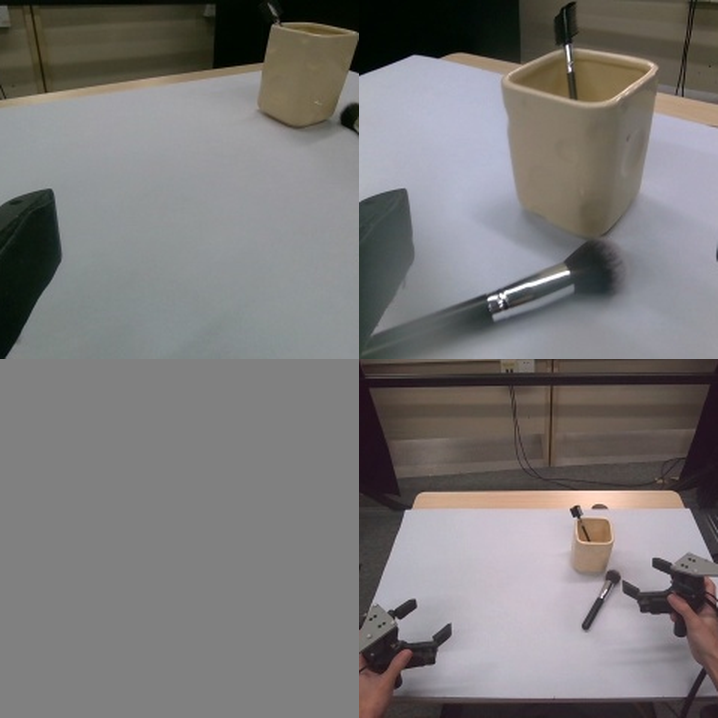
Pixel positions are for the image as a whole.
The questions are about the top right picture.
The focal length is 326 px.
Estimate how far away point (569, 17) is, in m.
0.230
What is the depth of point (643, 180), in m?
0.287
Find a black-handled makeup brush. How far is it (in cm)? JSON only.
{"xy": [518, 296], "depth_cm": 18.8}
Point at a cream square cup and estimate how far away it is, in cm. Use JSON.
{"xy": [578, 137], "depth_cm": 18.1}
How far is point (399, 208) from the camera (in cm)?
8.3
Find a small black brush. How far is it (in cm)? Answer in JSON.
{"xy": [566, 40], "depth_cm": 23.6}
